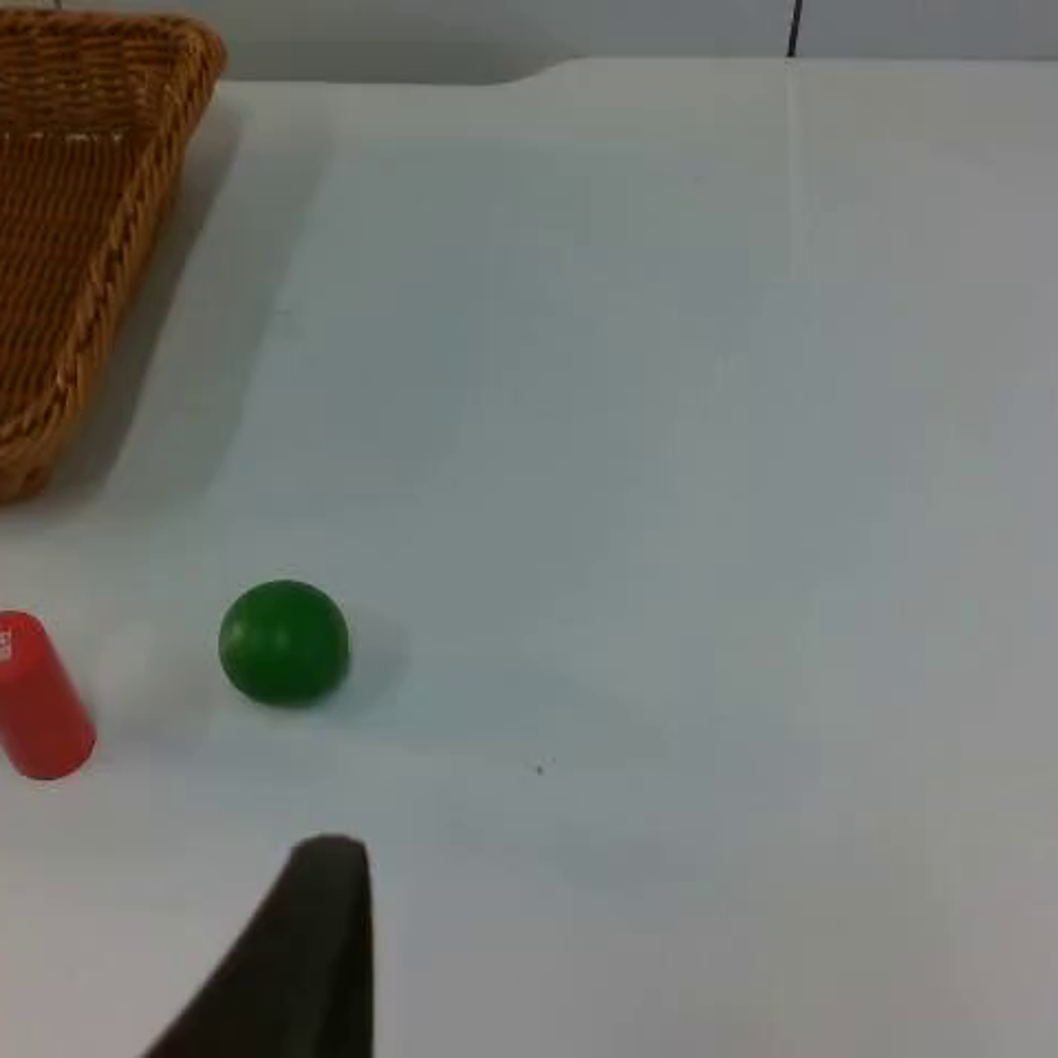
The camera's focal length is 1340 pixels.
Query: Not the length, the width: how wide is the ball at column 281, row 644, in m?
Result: 0.043 m
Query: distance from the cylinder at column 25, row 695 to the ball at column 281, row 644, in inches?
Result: 3.2 in
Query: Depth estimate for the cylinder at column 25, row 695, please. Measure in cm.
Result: 41.5 cm
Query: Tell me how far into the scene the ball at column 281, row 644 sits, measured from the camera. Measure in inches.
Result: 17.3 in
